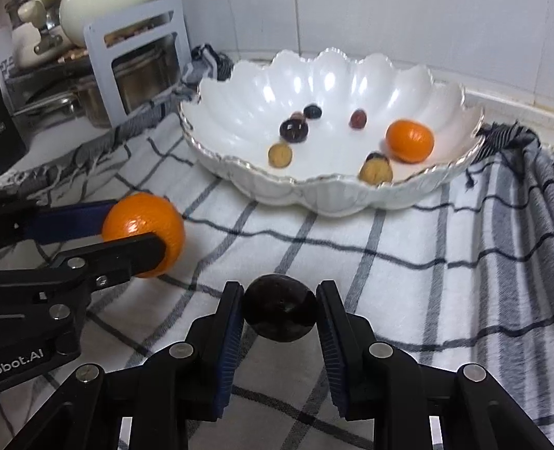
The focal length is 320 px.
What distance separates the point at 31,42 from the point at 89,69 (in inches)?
7.51

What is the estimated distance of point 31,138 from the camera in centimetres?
47.3

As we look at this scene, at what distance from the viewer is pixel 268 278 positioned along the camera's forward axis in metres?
0.119

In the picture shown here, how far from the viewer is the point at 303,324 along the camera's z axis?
113 mm

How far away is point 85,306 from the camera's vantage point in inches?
3.77

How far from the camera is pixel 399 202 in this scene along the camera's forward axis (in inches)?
8.30

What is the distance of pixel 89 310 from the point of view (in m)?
0.200

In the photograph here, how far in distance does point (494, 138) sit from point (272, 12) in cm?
33.7

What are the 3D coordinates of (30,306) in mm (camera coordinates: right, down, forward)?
(-75, 26, 74)

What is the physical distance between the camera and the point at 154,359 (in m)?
0.075

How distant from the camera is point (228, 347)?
8.7 centimetres

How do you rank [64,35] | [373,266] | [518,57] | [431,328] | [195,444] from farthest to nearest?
[64,35], [518,57], [373,266], [431,328], [195,444]

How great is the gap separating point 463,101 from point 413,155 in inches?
3.48

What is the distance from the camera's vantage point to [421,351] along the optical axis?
164 mm

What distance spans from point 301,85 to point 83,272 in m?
0.343

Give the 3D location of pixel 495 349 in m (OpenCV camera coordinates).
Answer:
(0.124, 0.074, 0.141)

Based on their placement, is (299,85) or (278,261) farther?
(299,85)

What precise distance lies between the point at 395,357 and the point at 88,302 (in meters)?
0.105

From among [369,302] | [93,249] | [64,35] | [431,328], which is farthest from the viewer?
[64,35]

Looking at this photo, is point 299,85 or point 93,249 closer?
point 93,249

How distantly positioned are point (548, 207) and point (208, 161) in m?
0.266

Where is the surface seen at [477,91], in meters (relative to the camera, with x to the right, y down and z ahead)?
(0.260, -0.168, 0.326)

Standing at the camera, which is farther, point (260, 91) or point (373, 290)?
point (260, 91)
